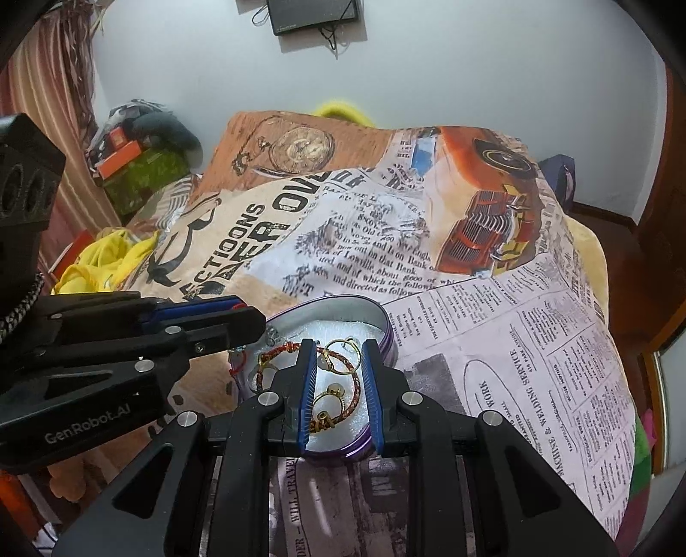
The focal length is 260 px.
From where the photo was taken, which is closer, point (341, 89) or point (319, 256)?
point (319, 256)

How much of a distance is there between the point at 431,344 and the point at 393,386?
8.9 cm

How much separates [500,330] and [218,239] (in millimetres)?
282

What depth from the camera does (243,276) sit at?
0.687ft

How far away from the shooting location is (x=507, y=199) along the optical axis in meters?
0.323

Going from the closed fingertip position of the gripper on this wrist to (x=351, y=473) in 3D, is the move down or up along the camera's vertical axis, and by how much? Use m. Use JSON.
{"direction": "down", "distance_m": 0.065}

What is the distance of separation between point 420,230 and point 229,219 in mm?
211

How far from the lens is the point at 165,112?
1.099 m

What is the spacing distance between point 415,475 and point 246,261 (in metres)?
0.205

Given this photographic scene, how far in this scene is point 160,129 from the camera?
3.545 ft

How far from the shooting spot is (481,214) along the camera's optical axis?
280mm

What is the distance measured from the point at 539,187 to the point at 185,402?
560 millimetres

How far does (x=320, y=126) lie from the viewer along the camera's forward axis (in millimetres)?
540

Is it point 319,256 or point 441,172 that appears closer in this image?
point 319,256

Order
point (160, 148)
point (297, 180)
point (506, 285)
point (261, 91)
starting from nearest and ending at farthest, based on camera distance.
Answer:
point (506, 285), point (297, 180), point (261, 91), point (160, 148)

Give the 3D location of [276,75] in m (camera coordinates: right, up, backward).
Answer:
(-0.286, 1.033, -0.990)

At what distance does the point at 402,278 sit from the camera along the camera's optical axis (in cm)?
21.8

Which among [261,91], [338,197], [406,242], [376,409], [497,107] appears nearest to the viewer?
[376,409]

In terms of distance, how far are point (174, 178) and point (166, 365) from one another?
171.0 cm

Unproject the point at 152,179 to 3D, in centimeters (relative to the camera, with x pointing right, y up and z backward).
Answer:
(-105.5, 60.5, -118.3)

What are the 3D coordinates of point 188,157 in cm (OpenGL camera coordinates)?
(-95.9, 83.1, -141.0)

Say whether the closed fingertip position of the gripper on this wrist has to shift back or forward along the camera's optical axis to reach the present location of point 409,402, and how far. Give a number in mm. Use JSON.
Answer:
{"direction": "back", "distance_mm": 54}

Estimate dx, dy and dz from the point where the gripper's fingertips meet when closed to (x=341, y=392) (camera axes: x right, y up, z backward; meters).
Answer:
(0.002, -0.022, -0.005)

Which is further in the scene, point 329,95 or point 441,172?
point 329,95

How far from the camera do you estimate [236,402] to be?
0.160 metres

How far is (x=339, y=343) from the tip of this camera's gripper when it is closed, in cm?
3.0

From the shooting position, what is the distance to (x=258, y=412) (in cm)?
7.1
